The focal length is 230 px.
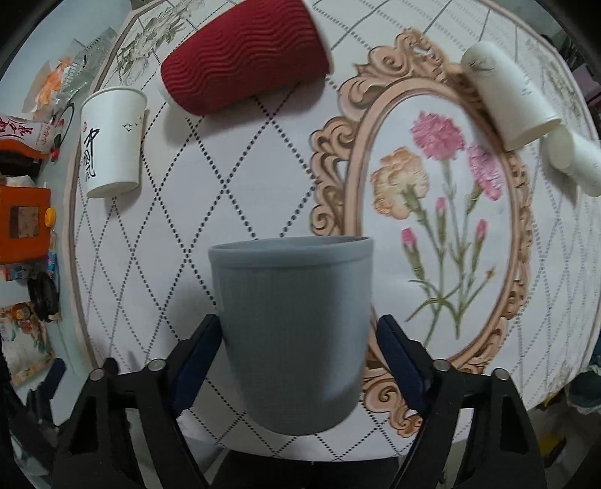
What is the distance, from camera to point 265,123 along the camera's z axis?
154mm

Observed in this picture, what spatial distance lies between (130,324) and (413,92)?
34.2cm

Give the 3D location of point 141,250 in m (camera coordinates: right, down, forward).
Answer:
(-0.145, -0.004, 0.177)

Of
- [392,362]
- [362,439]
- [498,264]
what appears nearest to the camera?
[392,362]

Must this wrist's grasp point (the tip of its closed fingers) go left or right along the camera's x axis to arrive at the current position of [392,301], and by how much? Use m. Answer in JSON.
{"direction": "right", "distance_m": 0.067}

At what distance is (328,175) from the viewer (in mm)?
153

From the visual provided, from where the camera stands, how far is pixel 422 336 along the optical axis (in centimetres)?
15.6

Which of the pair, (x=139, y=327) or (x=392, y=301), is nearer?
(x=392, y=301)

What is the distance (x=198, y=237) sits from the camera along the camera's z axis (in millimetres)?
169

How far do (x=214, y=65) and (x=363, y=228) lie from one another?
146mm

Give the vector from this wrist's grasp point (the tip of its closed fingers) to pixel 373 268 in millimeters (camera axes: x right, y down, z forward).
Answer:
(51, -28, 27)

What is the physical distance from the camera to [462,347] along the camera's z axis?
5.99 inches

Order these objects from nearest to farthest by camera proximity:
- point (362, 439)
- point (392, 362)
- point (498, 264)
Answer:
point (392, 362) → point (498, 264) → point (362, 439)

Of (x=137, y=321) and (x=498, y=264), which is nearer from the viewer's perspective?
(x=498, y=264)

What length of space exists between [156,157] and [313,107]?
14.3 centimetres

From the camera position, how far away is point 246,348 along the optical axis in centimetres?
9.1

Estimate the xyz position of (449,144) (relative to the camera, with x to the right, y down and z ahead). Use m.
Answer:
(0.119, -0.087, 0.138)

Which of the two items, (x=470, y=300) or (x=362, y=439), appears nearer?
(x=470, y=300)

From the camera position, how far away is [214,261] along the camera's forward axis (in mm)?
91

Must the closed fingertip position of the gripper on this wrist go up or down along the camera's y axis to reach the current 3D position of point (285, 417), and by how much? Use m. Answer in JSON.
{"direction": "down", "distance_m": 0.042}

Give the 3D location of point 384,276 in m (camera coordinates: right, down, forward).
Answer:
(0.060, 0.015, 0.156)

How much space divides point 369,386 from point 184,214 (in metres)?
0.207

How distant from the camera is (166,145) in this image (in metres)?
0.165

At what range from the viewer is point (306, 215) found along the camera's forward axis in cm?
15.8

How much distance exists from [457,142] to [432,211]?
67mm

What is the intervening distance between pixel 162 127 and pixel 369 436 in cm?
35.8

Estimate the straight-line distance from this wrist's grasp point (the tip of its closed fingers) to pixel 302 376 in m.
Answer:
0.044
